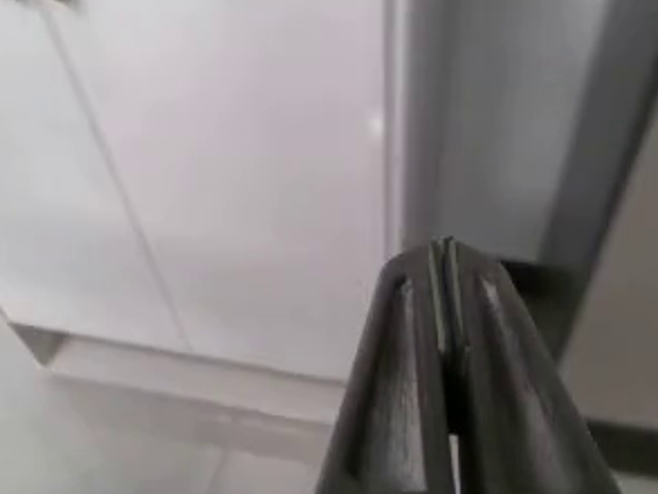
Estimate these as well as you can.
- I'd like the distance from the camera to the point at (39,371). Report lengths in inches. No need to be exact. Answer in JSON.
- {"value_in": 44}
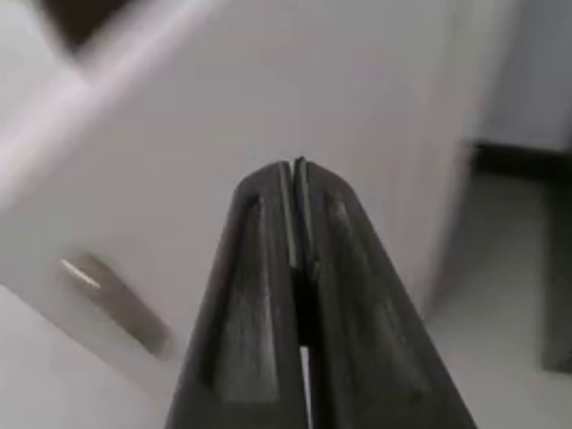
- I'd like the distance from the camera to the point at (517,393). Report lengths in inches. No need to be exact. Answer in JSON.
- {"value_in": 39}
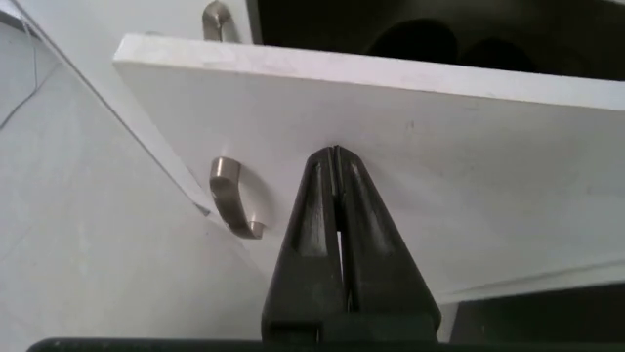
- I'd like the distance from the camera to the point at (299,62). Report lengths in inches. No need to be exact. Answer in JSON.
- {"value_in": 4}
